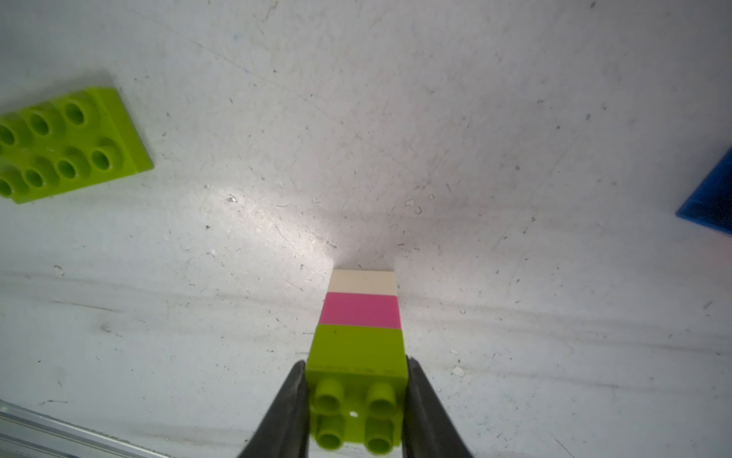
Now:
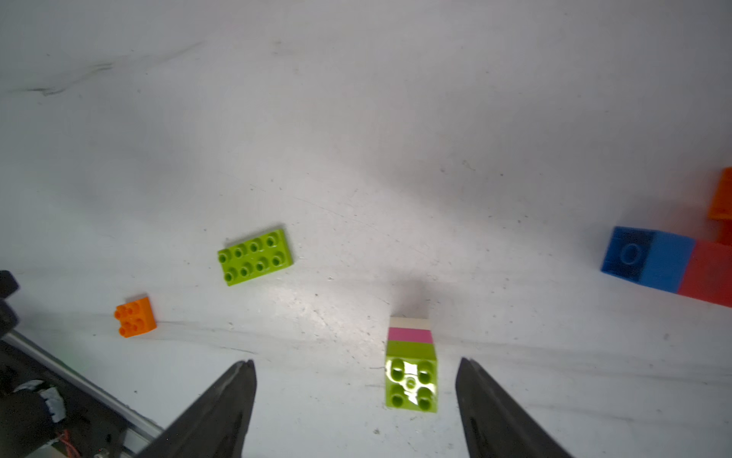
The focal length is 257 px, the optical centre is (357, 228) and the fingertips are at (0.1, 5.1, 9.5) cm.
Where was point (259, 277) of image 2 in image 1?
[78, 190]
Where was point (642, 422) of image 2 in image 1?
[629, 389]
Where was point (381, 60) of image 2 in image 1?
out of view
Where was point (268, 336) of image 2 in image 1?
[131, 288]
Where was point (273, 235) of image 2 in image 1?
[82, 99]
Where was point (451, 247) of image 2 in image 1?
[455, 158]
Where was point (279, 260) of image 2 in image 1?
[109, 157]
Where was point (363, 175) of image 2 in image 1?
out of view
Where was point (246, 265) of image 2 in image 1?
[38, 165]
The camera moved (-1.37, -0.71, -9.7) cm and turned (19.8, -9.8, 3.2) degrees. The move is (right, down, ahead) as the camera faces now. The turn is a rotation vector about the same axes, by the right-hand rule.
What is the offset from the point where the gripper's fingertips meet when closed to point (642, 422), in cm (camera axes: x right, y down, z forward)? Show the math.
In image 1: (629, 389)
Lens distortion: small
Corrected for the turn = (629, 389) rotated by (-19.8, 9.8, -3.2) degrees = (937, 620)
Shift in x = 937 − 642 = 295 px
Pixels from centre = 937 − 357 = 580 px
Depth = (focal length × move right − pixels from centre × move ahead) ÷ shift = (257 × (-1.37) − 580 × (-9.7)) ÷ 295 = (-352.09 − (-5626)) ÷ 295 = 5273.91 ÷ 295 = 17.9 cm
Right of the camera ≈ 20.0 cm
Down from the camera ≈ 12.6 cm
From the fingertips = (right, down, depth) − fingertips = (20.0, 12.6, 17.9) − (0.1, 5.1, 9.5) = (19.9, 7.5, 8.4) cm
Would closing now pinch that exact spot? no
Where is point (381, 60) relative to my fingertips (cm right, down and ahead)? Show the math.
In image 1: out of view, so can't triangulate
Depth ≈ 20.1 cm
Right of the camera ≈ 1.9 cm
Down from the camera ≈ -12.3 cm
From the fingertips = (right, down, depth) − fingertips = (1.9, -12.3, 20.1) − (0.1, 5.1, 9.5) = (1.8, -17.4, 10.6) cm
Would closing now pinch that exact spot? no
